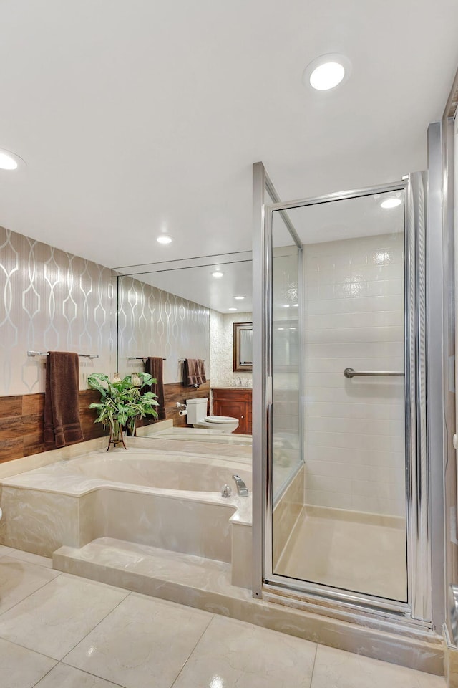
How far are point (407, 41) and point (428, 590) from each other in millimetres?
2047

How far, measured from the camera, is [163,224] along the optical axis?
2592 millimetres

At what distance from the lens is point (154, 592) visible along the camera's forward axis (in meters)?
1.97

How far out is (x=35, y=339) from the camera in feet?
9.31

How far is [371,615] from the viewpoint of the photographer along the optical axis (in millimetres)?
1633

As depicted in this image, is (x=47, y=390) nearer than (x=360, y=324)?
No

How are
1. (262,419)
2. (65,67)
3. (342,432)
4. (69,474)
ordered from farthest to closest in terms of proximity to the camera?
(69,474)
(342,432)
(262,419)
(65,67)

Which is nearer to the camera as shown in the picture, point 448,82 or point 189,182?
point 448,82

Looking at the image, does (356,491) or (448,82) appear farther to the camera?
(356,491)

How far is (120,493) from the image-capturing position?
238 centimetres

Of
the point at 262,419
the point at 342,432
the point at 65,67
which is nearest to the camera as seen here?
the point at 65,67

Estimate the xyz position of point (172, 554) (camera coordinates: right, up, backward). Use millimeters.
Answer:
(-342, -1280, -2215)

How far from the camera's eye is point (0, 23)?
107cm

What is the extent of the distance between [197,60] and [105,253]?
7.33ft

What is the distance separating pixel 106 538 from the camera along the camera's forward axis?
7.86 ft

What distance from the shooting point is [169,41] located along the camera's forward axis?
1136mm

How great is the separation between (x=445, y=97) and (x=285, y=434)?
1.70 metres

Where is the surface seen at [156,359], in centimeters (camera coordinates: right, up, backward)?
(-70, -15, -352)

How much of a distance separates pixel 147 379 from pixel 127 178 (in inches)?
78.9

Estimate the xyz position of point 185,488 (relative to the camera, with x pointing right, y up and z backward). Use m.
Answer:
(-0.35, -1.17, -2.95)

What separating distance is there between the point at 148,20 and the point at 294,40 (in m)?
0.45

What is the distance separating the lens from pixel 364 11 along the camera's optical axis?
1.04 meters

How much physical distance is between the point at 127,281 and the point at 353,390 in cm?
251
